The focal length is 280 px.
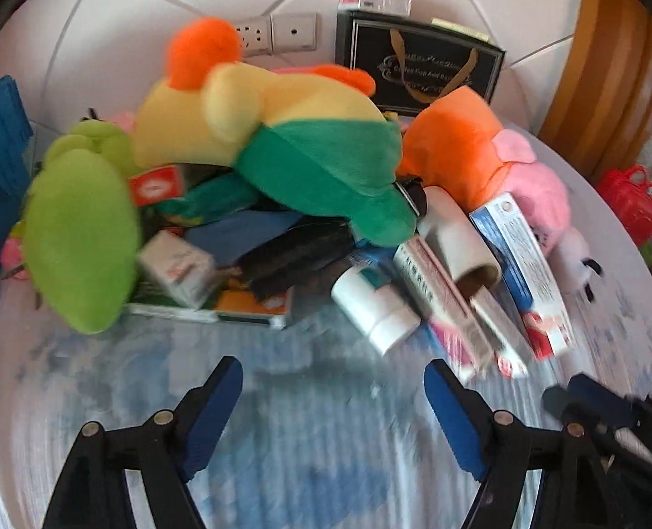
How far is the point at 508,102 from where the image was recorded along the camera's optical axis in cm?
51.5

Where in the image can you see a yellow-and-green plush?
(286, 139)

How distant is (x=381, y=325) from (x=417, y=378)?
1.86 inches

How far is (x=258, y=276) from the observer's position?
0.549 feet

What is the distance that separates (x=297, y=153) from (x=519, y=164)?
7.44 inches

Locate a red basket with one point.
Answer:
(632, 202)

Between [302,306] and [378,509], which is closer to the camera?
[378,509]

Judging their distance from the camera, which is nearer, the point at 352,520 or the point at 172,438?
the point at 172,438

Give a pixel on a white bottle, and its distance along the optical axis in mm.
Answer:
[377, 311], 174 mm

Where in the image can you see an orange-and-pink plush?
(504, 170)

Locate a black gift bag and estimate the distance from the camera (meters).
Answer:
(423,66), 0.338 meters

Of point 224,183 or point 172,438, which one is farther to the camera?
point 224,183

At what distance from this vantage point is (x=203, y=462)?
0.060 metres

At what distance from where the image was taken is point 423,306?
0.593ft

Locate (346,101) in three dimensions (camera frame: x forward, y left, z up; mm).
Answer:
(127, -10, 85)

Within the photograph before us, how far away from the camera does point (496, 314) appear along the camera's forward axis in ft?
0.530

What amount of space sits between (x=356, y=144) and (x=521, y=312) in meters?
0.176

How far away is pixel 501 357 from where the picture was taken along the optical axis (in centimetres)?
16.3

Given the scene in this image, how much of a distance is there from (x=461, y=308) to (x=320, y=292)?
0.103 m

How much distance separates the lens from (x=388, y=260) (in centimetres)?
20.3

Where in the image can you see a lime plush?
(82, 239)

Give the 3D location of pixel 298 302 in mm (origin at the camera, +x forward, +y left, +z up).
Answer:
(206, 20, -28)

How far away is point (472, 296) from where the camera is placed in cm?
17.2
